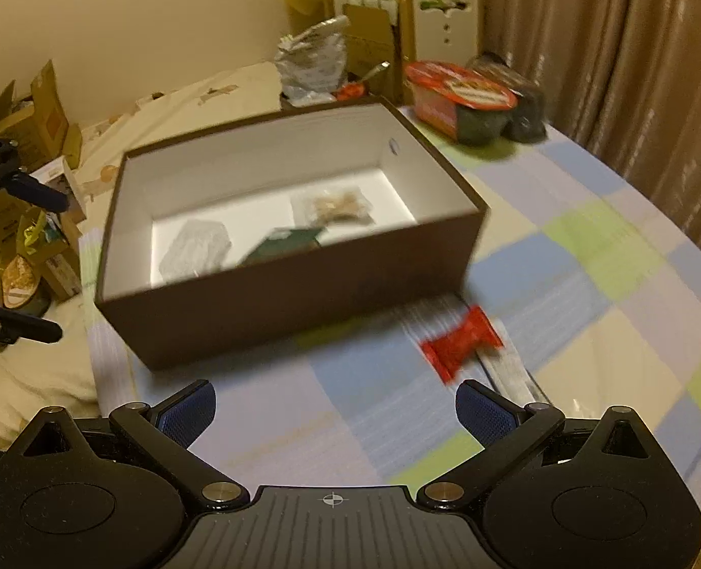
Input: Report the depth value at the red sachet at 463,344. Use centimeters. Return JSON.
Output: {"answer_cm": 32.8}
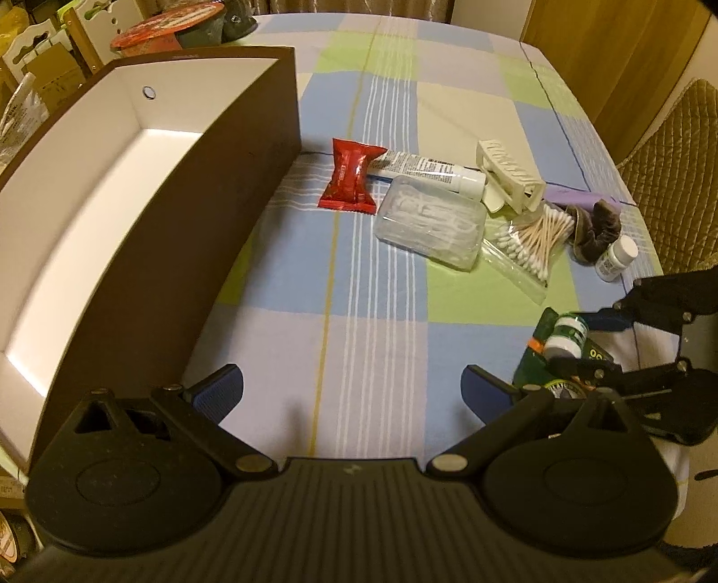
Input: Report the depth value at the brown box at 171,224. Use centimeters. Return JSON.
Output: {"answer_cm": 16.3}
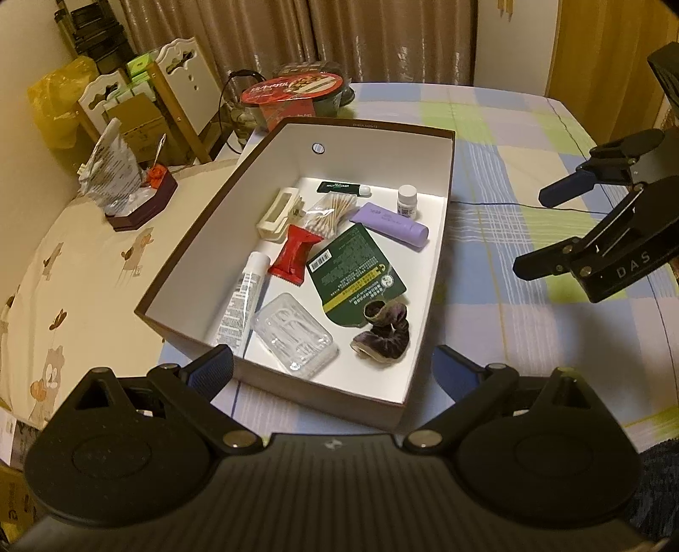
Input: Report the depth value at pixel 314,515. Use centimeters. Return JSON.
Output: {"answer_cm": 4.0}
